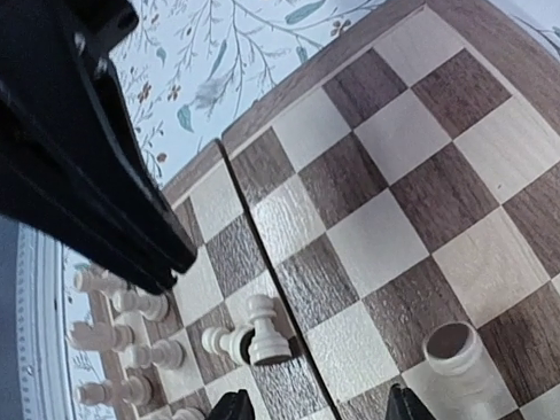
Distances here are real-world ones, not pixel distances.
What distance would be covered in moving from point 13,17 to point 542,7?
0.686 ft

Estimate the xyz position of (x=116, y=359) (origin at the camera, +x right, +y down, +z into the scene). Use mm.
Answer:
(-99, 89, 210)

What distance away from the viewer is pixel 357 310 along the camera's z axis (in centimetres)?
13.7

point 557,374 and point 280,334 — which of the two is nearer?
point 557,374

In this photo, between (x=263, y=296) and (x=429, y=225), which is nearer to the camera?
(x=429, y=225)

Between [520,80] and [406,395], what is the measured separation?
0.117m

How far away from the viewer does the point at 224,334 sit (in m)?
0.158

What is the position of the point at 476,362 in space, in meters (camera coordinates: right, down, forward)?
(0.062, 0.049, 0.108)

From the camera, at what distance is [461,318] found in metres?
0.115

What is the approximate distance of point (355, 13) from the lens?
20.7 cm

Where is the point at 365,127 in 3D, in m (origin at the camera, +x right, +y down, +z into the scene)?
(0.035, -0.033, 0.154)

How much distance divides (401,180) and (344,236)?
30mm

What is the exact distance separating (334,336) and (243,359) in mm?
36

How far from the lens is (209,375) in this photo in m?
0.168

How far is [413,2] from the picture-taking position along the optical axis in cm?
15.7

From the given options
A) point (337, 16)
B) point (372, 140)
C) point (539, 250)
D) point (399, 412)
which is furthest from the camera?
point (337, 16)

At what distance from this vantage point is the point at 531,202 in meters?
0.111

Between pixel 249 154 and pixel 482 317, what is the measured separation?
0.411 ft

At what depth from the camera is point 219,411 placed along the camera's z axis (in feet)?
0.270

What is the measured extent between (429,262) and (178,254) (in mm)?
83

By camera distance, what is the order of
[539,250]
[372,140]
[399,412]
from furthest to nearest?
[372,140], [539,250], [399,412]

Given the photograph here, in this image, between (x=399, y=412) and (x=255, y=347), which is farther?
(x=255, y=347)

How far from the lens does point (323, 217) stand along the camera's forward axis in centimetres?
15.5
